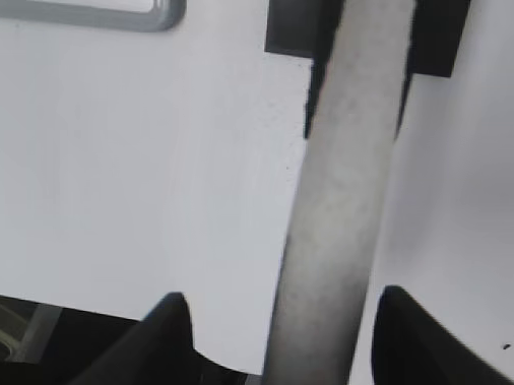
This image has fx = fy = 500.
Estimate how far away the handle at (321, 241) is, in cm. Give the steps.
Real size ≈ 1.6 cm
Opposite edges: (287, 235), (374, 252)
Apparent size = √((374 − 287)² + (252 − 235)²) = 89 px
Depth = focal length × real size / apparent size = 500 × 1.6 / 89 = 9.0 cm
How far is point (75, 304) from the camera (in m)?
0.293
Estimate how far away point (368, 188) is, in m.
0.085
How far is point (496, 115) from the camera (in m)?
0.212
